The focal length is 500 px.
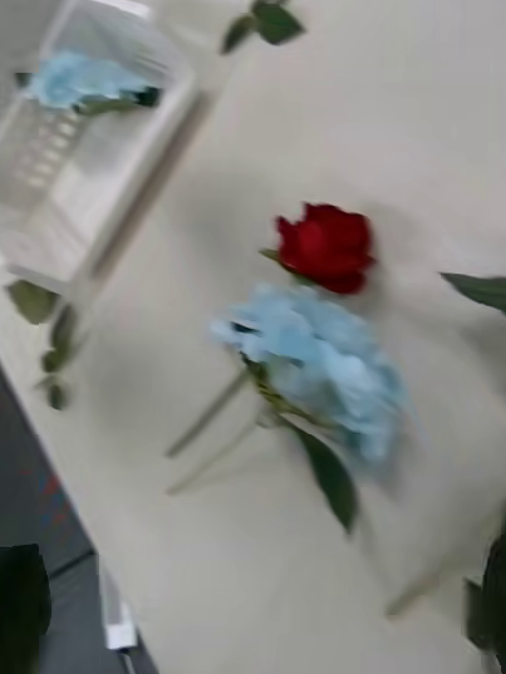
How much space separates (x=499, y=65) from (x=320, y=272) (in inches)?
9.18

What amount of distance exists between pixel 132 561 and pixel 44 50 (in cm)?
72.6

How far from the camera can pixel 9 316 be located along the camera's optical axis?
83.1 cm

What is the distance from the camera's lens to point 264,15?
0.579 m

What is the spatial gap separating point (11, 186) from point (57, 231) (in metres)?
0.120

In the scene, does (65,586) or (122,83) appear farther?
(65,586)

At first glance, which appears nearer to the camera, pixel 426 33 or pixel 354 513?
pixel 354 513

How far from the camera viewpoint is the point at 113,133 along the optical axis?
73.9 centimetres

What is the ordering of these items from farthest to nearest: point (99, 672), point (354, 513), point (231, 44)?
point (99, 672) > point (231, 44) > point (354, 513)

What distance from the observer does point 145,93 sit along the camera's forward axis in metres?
0.688

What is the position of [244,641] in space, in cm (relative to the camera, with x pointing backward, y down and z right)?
(-43.6, 26.4, -0.8)

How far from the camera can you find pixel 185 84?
1.999ft

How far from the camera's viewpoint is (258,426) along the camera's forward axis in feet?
1.557

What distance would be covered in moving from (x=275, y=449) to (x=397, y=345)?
0.146 m

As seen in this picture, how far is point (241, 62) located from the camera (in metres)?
0.612

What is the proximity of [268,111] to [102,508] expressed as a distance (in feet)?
1.652

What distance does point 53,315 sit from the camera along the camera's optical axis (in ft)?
2.434

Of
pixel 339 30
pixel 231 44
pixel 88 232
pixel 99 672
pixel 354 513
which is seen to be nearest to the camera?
pixel 354 513

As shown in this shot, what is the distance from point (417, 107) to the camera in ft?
1.456

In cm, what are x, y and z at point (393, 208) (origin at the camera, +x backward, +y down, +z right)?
(-43.7, -11.5, 12.6)

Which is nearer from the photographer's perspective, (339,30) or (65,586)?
(339,30)

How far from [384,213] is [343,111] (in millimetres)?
135

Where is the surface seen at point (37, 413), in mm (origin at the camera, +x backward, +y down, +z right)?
(-712, 110, -310)
